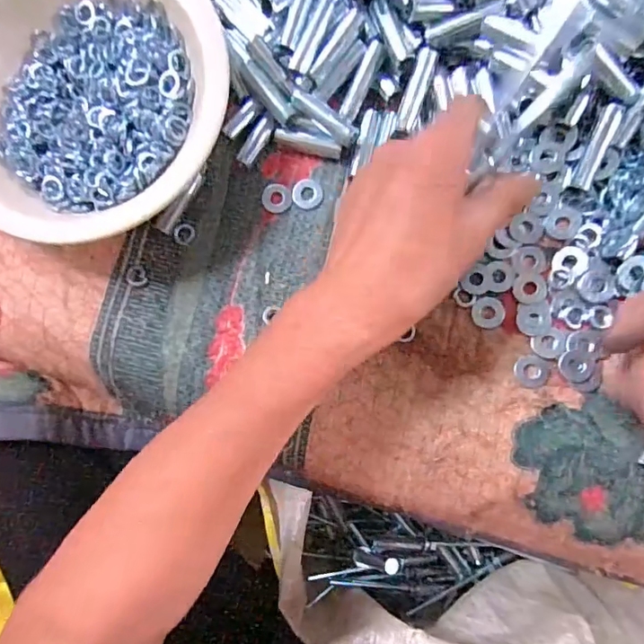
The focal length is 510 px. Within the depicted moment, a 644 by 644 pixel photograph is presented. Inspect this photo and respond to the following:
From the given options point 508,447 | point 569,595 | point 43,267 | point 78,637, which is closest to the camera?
point 78,637

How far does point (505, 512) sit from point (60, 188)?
320 mm

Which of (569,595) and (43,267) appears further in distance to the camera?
(569,595)

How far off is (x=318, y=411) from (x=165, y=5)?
0.244 m

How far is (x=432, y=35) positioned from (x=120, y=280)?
0.227m

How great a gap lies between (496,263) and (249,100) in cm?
17.8

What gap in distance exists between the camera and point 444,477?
11.69 inches

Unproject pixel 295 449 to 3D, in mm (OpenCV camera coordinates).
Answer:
(-17, 79, 307)

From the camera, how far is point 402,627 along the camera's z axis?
0.364 metres

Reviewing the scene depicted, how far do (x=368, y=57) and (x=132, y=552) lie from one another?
0.990 ft

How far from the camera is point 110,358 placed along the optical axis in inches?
12.03

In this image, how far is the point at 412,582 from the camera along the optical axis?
455mm

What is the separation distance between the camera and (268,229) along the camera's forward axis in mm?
326

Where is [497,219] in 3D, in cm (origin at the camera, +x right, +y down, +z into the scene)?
(8.3, -4.7, 25.9)

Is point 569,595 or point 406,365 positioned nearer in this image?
point 406,365

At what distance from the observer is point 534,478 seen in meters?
0.283

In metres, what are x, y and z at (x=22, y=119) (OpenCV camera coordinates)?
(-0.177, -0.117, 0.311)

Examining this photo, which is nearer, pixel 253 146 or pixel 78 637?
pixel 78 637

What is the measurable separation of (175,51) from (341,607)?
416mm

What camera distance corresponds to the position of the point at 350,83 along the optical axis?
0.327m

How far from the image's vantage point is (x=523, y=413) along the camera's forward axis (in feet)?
0.949

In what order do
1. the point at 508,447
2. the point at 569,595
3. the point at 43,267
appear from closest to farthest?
1. the point at 508,447
2. the point at 43,267
3. the point at 569,595

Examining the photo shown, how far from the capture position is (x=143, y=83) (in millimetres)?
307
